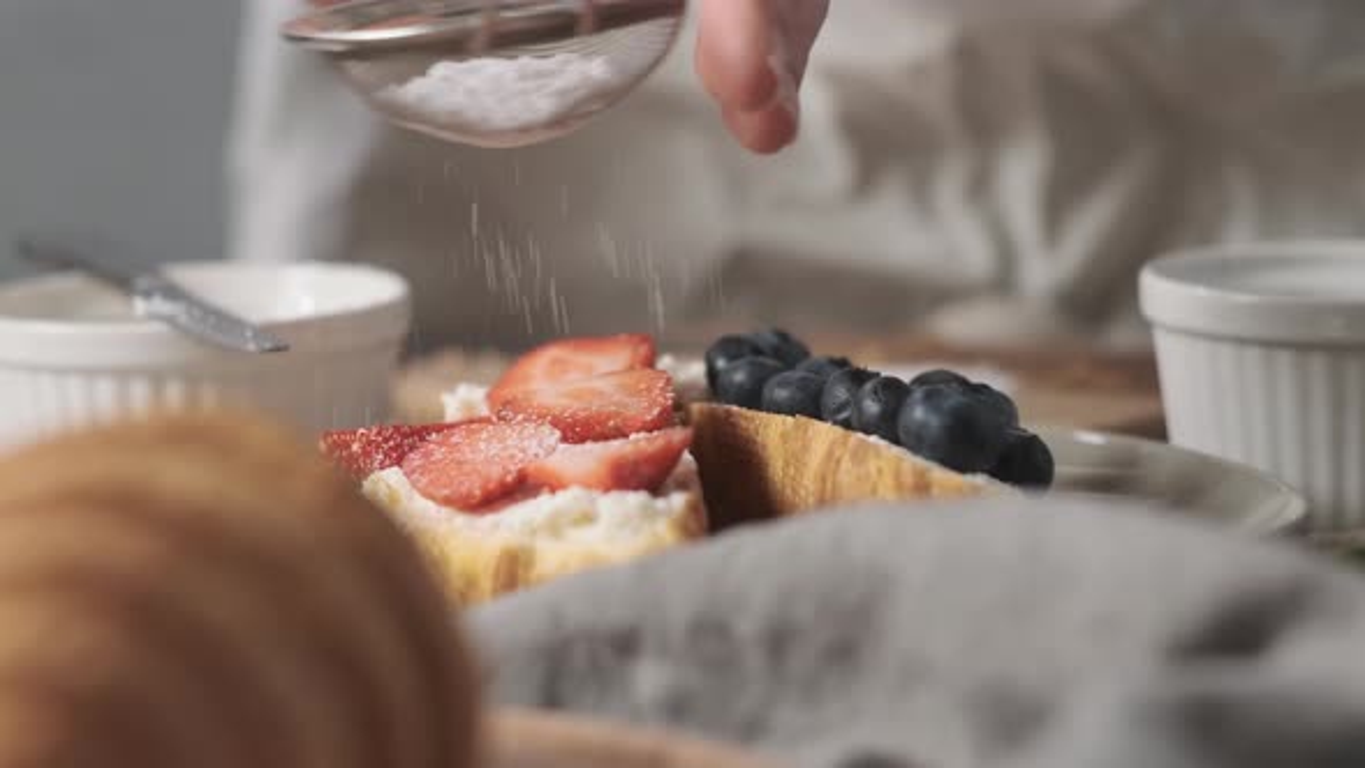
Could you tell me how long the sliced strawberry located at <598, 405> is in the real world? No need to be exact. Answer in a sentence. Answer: The true length of the sliced strawberry located at <598, 405>, not its pixel size, is 3 centimeters.
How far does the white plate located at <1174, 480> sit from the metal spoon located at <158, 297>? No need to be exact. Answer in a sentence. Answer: The actual distance between the metal spoon located at <158, 297> and the white plate located at <1174, 480> is close to 26 centimeters.
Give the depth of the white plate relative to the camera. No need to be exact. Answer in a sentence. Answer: In this image, the depth of the white plate is roughly 52 centimeters.
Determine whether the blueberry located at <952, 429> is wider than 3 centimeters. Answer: No
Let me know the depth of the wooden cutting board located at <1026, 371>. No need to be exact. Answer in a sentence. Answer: Along the camera's viewing axis, the wooden cutting board located at <1026, 371> is 74 centimeters out.
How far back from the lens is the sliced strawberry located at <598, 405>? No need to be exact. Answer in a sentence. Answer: The sliced strawberry located at <598, 405> is at a depth of 50 centimeters.
